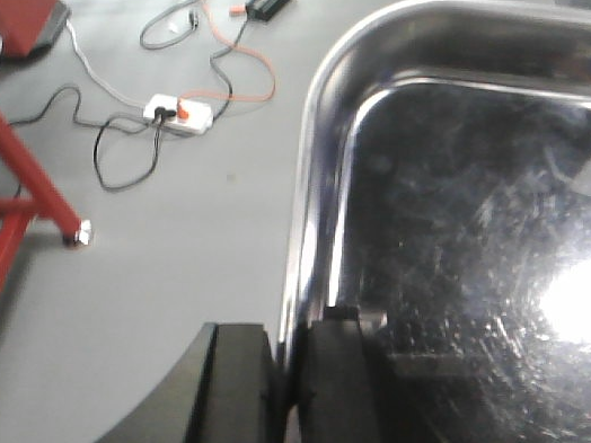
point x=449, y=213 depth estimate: 16.3 centimetres.
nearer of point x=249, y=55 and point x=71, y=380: Point x=71, y=380.
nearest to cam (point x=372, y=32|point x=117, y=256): Point x=372, y=32.
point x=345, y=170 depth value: 17.4 centimetres.
